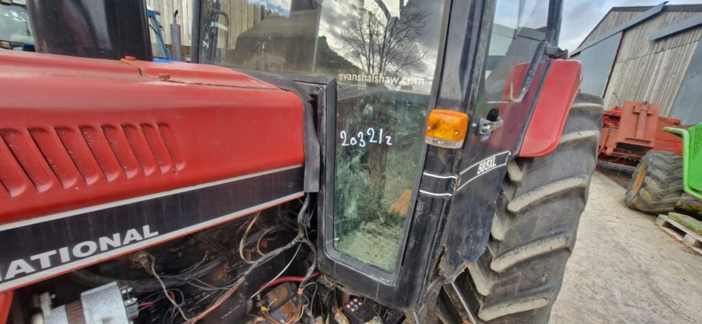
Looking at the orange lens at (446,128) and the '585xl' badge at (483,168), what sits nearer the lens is the orange lens.
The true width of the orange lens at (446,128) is 0.12 m.
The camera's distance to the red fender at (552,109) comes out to 1.57 m.
